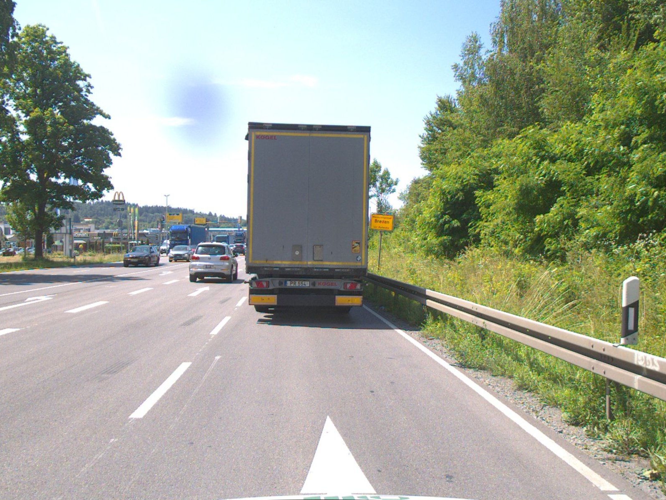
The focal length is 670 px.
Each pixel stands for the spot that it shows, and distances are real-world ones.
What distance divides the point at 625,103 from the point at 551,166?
424cm

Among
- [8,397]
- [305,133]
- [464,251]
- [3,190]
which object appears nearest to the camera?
[8,397]

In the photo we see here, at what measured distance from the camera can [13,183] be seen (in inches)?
2090

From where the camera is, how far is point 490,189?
28589 millimetres

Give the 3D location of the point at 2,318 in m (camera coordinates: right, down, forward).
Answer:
(-6.82, 1.35, 13.74)

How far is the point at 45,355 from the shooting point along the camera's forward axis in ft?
31.1

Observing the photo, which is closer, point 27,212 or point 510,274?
point 510,274

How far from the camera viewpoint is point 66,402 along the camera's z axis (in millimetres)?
6710

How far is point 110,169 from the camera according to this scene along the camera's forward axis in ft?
183

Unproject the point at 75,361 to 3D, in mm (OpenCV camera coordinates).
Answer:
(-3439, 1423, 8912)

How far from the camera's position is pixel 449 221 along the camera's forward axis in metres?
28.1

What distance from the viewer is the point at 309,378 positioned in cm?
806

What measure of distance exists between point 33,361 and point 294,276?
29.0ft

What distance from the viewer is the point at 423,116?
188ft

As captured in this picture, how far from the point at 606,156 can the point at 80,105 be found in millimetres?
49155

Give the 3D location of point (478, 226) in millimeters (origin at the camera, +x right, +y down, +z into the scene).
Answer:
(5809, -917, 27003)

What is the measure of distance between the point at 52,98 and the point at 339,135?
44345 mm

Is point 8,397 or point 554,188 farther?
point 554,188

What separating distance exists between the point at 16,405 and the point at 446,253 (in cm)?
2313

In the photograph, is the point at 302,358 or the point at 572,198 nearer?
the point at 302,358

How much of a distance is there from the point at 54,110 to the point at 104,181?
7224mm

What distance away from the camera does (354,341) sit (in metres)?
11.3

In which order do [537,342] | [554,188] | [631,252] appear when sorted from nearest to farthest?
[537,342] < [631,252] < [554,188]
